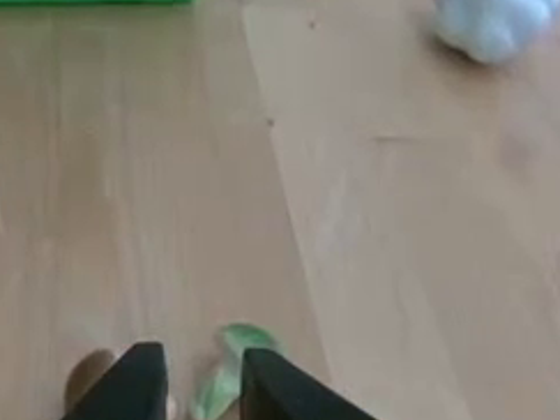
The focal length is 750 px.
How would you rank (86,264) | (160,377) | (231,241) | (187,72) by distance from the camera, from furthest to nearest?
(187,72), (231,241), (86,264), (160,377)

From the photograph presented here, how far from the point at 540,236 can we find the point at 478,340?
0.07m

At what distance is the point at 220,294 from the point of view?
276mm

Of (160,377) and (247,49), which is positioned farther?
(247,49)

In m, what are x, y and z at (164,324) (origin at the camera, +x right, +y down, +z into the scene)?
(-0.041, 0.041, 0.261)

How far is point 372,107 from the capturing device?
0.37m

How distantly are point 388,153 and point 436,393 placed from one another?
0.394ft

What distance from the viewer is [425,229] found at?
0.32 m

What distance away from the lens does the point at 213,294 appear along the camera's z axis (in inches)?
10.85

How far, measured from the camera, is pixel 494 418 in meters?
0.27

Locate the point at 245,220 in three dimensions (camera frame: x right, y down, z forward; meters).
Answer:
(-0.015, 0.004, 0.303)

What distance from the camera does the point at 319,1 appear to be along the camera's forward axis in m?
0.42

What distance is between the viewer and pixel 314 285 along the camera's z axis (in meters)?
0.29

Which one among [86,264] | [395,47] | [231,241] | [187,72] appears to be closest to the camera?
[86,264]

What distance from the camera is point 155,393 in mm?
84

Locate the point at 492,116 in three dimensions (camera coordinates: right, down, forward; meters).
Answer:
(0.099, -0.044, 0.386)

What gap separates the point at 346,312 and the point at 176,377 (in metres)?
0.07

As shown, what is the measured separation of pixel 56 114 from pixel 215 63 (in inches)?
3.40

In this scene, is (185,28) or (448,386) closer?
(448,386)

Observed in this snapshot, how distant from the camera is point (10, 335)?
9.54 inches

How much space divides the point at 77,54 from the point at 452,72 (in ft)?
0.62

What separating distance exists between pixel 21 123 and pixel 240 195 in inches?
3.93

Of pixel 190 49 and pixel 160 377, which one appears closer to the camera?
pixel 160 377
